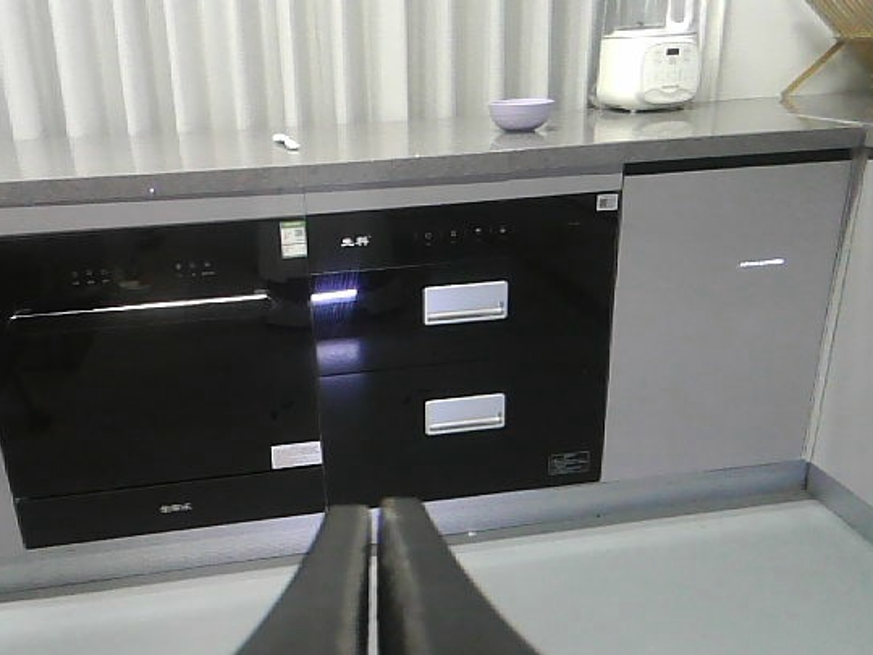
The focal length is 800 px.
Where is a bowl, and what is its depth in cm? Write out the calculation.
Location: (522, 112)
Opposite edges: (490, 114), (548, 114)
Apparent span = 548 - 490 = 58 px
True span: about 11.3 cm
Distance = focal length * true span / apparent span = 800 * 11.3 / 58 = 155.9 cm
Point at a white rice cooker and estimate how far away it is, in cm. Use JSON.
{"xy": [650, 68], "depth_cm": 180.6}
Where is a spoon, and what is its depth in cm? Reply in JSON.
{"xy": [286, 143], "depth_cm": 159.3}
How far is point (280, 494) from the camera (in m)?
1.604
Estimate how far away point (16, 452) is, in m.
1.477
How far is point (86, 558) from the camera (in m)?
1.600
